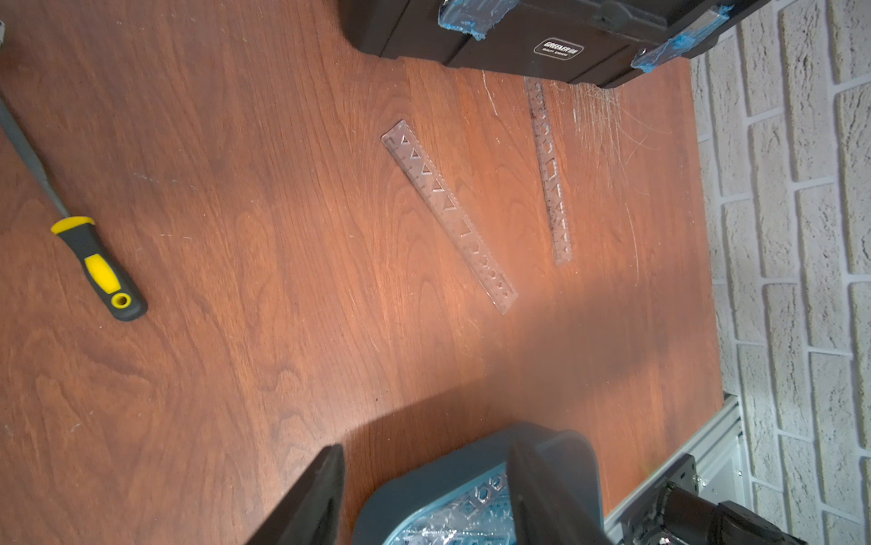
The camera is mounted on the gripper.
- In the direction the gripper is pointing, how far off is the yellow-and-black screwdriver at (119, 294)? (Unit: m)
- 0.095 m forward.
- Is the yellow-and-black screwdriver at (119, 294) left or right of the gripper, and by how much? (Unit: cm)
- Maybe 18.5 cm to the left.
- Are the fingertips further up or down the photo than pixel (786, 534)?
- In the photo, the fingertips appear further up.
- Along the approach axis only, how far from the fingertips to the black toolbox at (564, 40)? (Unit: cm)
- 28.9 cm more.
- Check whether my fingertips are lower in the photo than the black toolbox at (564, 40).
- Yes.
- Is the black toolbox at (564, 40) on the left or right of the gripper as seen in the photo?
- Confirmed: right.
